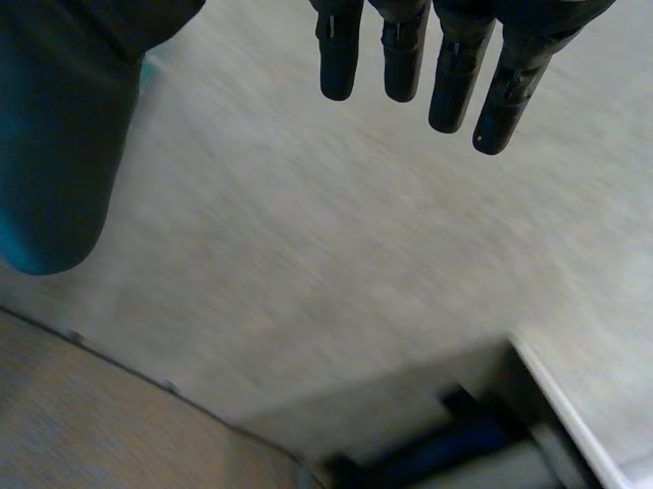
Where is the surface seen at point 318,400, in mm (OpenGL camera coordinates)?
(-11, -446, -1120)

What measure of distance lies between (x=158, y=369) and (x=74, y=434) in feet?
0.740

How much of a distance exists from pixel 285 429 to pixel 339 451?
228mm

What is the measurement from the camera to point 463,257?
865 millimetres

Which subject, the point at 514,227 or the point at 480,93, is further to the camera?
the point at 514,227

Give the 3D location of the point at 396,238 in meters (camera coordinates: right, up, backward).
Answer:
(0.150, 0.005, -0.822)

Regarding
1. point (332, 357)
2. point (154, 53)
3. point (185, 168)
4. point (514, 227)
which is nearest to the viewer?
point (154, 53)

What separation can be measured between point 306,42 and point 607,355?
3.766 ft

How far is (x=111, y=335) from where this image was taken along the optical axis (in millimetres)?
910

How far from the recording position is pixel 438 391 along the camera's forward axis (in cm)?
114.6

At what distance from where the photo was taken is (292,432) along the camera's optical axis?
1.203 m

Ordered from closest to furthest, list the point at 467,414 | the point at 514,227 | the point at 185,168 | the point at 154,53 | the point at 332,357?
1. the point at 154,53
2. the point at 185,168
3. the point at 514,227
4. the point at 332,357
5. the point at 467,414

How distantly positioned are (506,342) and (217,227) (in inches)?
31.17

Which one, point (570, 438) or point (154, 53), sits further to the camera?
point (570, 438)

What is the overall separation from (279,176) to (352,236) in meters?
0.196

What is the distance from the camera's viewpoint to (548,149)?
735 mm

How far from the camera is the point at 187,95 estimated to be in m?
0.626

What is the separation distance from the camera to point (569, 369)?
1.136 metres

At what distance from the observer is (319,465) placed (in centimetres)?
133.0

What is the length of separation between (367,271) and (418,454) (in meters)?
0.661

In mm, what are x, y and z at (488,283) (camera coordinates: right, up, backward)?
(377, -97, -915)

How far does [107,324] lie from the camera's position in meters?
0.889

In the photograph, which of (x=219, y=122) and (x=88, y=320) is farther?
(x=88, y=320)
